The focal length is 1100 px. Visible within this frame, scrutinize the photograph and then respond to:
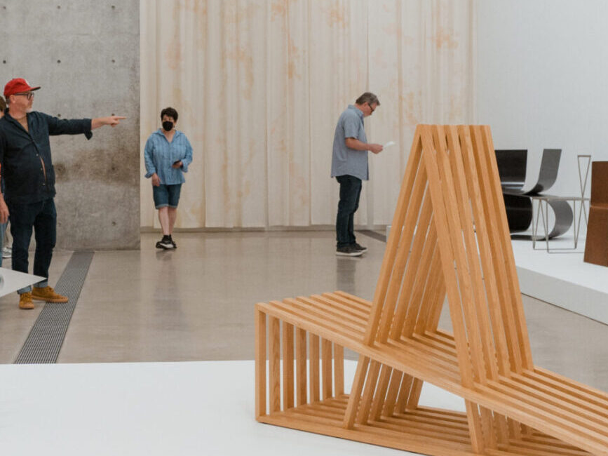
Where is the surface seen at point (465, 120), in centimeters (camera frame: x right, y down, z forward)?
(218, -145, 1520)

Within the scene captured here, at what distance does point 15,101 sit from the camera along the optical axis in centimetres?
693

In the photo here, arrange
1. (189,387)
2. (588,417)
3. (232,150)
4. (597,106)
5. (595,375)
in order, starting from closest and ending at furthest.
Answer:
(588,417) → (189,387) → (595,375) → (597,106) → (232,150)

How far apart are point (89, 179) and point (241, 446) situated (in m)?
8.59

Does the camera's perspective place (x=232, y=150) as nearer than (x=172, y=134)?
No

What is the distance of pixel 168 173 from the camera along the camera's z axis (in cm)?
1178

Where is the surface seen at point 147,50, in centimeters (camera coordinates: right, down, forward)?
(-205, -232, 1438)

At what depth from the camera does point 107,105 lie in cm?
1108

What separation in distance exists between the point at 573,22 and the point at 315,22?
158 inches

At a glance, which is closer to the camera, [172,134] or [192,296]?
[192,296]

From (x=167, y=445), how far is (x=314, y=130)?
12.0 m

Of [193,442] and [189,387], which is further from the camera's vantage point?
[189,387]

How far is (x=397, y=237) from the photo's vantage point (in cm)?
314

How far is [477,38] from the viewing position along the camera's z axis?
15255 mm

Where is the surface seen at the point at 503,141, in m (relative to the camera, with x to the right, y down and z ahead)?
(2.51, -1.09, 14.21)

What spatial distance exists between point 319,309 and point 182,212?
37.0ft

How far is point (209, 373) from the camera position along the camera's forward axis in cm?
404

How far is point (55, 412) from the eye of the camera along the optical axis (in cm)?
338

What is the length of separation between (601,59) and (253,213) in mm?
5339

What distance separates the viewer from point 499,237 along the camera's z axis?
3127 millimetres

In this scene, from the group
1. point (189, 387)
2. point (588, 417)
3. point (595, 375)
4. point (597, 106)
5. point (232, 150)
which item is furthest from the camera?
point (232, 150)

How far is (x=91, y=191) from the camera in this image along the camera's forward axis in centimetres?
1129

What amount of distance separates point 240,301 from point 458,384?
4.74 m
